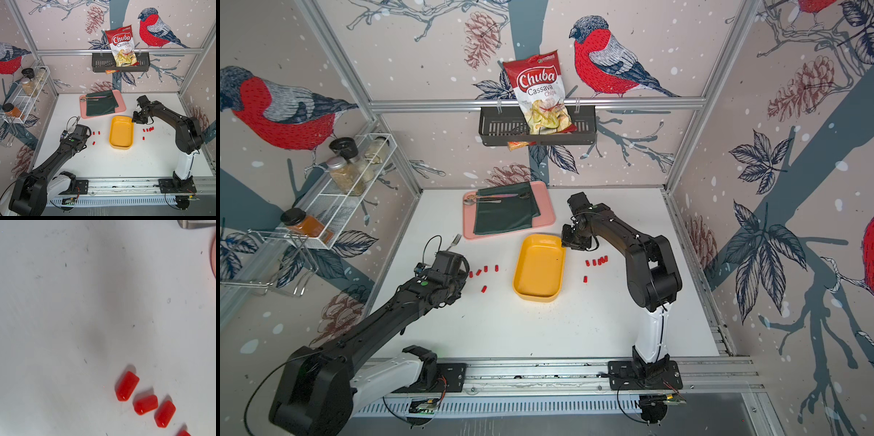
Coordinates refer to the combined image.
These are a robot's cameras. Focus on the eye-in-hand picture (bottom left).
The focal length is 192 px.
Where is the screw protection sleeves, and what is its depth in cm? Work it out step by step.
Position in the image: (165, 414)
Edge pixels: (157, 426), (171, 401)
Apparent span = √((171 − 157)² + (426 − 401)²) = 29 px
True span ≈ 2.6 cm
Depth = focal length × true span ÷ apparent span = 192 × 2.6 ÷ 29 = 17.2 cm
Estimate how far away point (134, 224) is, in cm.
16.4
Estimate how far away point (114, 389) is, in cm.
16.5
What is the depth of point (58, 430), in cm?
14.5
